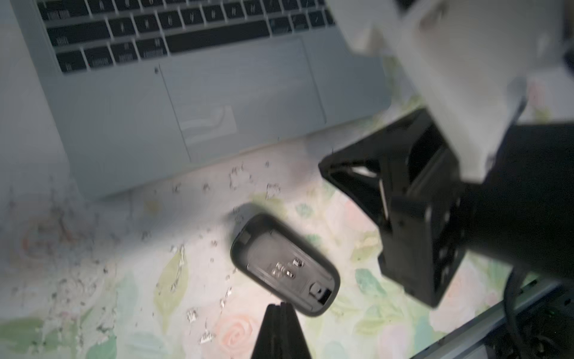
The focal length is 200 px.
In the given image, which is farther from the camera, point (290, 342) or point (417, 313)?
point (417, 313)

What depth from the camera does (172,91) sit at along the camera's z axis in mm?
174

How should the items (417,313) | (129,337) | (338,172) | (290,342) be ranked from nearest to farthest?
1. (290,342)
2. (338,172)
3. (129,337)
4. (417,313)

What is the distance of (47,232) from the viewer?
15.6 centimetres

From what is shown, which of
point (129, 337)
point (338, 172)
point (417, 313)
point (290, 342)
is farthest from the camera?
point (417, 313)

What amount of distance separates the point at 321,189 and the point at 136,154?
0.562ft

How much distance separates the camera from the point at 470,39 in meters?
0.05

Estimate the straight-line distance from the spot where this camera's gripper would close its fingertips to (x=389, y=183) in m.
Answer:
0.07

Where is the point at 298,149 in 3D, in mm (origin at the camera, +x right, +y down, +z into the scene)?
(18, -40, 205)

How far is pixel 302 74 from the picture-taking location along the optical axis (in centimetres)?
20.1

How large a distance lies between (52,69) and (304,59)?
20.6 cm

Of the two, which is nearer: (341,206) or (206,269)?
(206,269)

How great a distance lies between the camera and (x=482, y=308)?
269mm

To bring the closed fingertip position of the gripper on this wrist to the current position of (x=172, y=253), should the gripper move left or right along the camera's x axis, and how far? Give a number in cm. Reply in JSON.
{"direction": "left", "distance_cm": 9.6}

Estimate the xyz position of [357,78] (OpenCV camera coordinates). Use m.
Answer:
(0.082, -0.113, 0.215)

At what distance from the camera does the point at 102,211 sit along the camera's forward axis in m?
0.16

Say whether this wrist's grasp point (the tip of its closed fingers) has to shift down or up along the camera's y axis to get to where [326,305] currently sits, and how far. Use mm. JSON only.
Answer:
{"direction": "down", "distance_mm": 48}

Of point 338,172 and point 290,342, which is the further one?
point 338,172

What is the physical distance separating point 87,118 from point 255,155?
0.442 ft

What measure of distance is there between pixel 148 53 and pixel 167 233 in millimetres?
143

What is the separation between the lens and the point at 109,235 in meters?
0.17

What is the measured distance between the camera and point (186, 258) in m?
0.18

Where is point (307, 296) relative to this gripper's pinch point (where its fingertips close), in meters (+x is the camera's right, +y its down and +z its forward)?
(0.024, 0.037, 0.086)

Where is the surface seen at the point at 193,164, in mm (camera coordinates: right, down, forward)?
(-77, -22, 178)

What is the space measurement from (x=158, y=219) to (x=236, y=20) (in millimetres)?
182

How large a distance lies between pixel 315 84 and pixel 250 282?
194mm

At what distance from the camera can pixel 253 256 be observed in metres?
0.17
